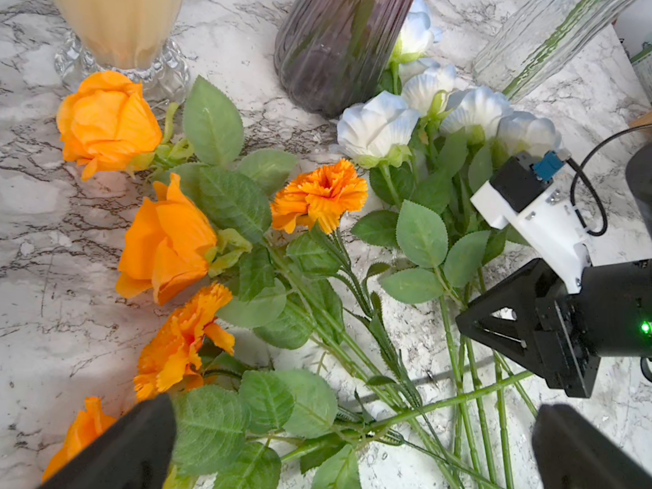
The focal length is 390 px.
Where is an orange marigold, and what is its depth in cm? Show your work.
Pixel: (326, 194)
Opposite edges: (282, 229), (356, 171)
Apparent size = √((356 − 282)² + (229 − 171)²) = 94 px
Physical size ≈ 5.9 cm
Depth = focal length × physical size / apparent size = 390 × 5.9 / 94 = 24.5 cm
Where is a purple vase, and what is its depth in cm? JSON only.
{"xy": [337, 35], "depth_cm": 30.5}
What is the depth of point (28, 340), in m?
0.233
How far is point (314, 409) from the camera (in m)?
0.234
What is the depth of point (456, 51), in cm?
50.6
